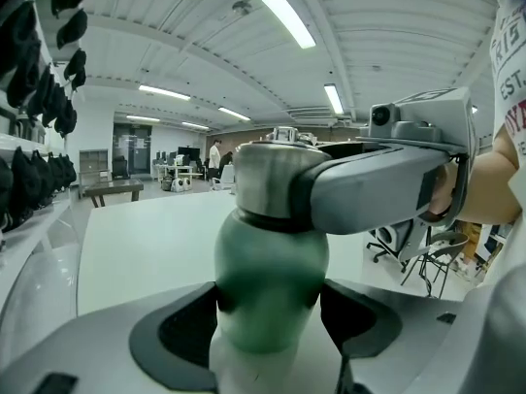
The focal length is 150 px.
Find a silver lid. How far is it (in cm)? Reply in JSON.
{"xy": [267, 166], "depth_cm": 6.6}
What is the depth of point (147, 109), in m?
3.670
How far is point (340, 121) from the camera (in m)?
3.682
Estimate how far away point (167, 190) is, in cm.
398.8
